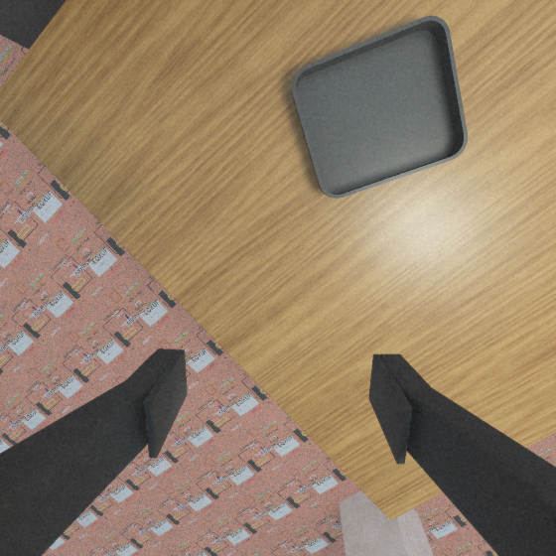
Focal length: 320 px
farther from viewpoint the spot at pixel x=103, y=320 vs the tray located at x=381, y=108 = the spot at pixel x=103, y=320
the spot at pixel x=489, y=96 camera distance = 14.6in
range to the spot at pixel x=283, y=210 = 16.5in
